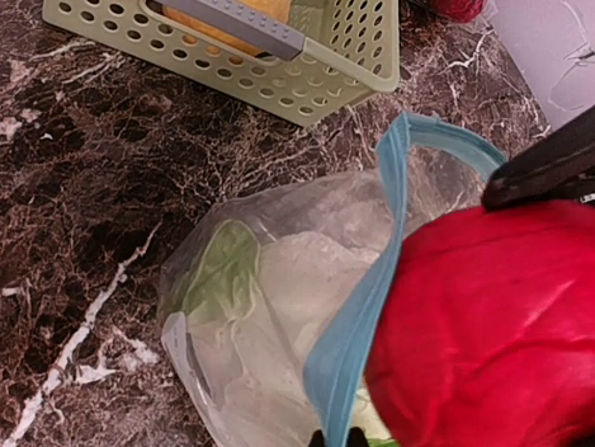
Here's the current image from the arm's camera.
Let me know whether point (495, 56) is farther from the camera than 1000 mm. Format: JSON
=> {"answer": false}
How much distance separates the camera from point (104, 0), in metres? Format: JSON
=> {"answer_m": 0.190}
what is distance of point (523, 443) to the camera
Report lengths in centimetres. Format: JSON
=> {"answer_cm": 6.3}
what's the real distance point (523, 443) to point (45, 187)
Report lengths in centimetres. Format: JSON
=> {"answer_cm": 22.2}
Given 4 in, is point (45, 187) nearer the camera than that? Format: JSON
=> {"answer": false}
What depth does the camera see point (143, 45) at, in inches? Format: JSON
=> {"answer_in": 8.8}
